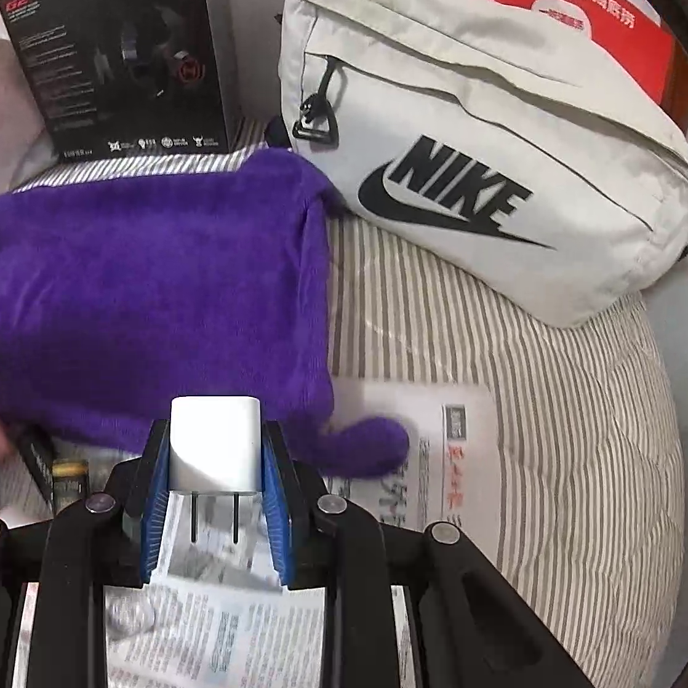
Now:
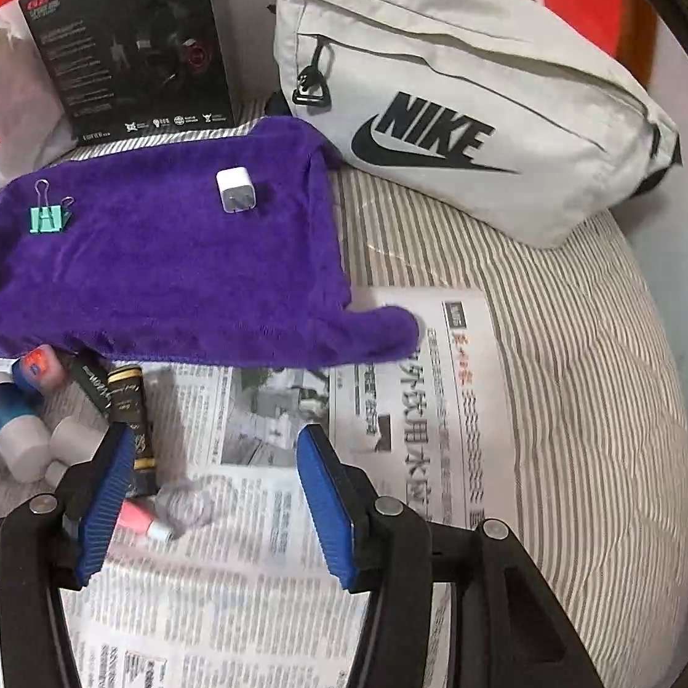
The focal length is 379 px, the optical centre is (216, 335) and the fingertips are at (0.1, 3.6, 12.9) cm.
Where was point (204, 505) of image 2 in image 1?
[147, 613]
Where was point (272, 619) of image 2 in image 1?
out of view
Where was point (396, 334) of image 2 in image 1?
[380, 454]
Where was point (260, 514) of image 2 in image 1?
[203, 630]
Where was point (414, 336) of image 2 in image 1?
[402, 452]
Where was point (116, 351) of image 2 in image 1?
[68, 427]
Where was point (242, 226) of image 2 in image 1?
[220, 284]
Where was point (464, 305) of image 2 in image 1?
[467, 410]
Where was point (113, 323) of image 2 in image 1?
[69, 389]
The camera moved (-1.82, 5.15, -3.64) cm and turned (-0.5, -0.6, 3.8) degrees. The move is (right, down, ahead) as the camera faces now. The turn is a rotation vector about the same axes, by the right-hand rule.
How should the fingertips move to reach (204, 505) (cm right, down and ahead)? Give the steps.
Match in image 1: (147, 613)
Lens distortion: too large to triangulate
Depth ≈ 19.4 cm
Right of the camera ≈ -0.7 cm
Down from the camera ≈ 9.3 cm
From the fingertips = (right, down, depth) - fingertips = (-0.7, 9.3, 19.4) - (0.1, 3.6, 12.9) = (-0.8, 5.7, 6.5) cm
If I closed now, would that point be between the fingertips? no
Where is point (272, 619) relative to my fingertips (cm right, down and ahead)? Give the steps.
Match in image 1: out of view, so can't triangulate
Depth ≈ 15.1 cm
Right of the camera ≈ 2.8 cm
Down from the camera ≈ 14.4 cm
From the fingertips = (right, down, depth) - fingertips = (2.8, 14.4, 15.1) - (0.1, 3.6, 12.9) = (2.7, 10.8, 2.2) cm
If I closed now, would that point be between the fingertips? no
